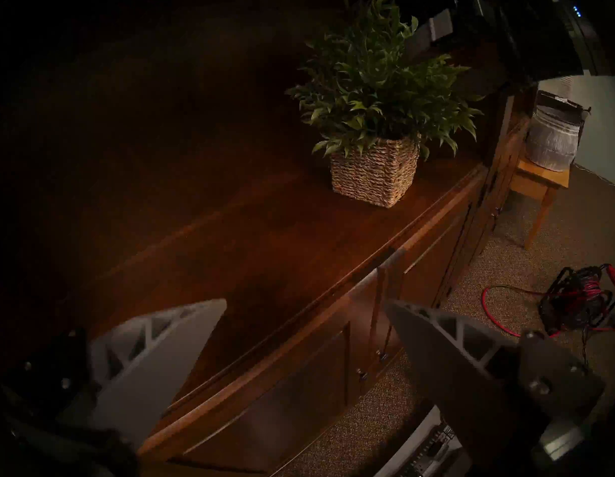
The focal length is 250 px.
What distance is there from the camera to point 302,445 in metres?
0.603

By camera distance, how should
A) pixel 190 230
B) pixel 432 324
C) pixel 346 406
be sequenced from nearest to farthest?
1. pixel 432 324
2. pixel 190 230
3. pixel 346 406

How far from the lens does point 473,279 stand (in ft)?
3.815

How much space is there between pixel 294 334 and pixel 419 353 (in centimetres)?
20.6

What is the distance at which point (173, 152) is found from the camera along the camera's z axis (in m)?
0.366

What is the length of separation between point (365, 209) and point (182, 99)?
344 mm

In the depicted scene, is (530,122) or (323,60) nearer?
(323,60)

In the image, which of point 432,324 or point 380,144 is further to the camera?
point 380,144

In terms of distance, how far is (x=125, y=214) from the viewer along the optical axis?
1.177 feet

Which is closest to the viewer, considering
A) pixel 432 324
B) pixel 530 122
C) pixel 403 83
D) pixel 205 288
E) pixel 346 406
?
pixel 432 324

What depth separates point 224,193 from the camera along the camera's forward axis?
0.454 m

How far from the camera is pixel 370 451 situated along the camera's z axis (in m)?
0.710

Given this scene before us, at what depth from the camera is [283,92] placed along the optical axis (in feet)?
1.429

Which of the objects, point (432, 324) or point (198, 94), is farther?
point (198, 94)

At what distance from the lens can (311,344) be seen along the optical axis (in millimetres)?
299

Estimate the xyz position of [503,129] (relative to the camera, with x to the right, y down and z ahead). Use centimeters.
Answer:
(43.0, -23.7, 46.4)

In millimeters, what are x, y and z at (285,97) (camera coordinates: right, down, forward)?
(-40, -269, 444)

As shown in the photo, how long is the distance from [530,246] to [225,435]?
1.741 meters

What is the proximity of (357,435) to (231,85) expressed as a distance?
3.425ft

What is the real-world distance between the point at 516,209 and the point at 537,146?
62.7 cm

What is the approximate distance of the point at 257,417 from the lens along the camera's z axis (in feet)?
1.018

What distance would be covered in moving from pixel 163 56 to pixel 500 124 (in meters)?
0.631

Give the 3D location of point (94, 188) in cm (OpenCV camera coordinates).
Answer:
(-31.5, -7.4, 31.2)
